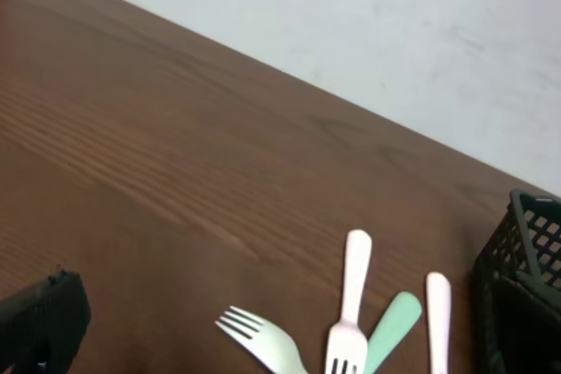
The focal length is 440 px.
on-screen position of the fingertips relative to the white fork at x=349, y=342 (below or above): Above
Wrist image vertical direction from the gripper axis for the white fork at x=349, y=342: Down
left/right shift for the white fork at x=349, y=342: 45mm right
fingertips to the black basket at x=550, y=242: 369mm
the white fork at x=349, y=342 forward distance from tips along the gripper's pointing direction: 138mm
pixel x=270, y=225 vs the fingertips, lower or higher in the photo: Higher
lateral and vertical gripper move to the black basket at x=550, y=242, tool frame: 232mm right, 172mm down
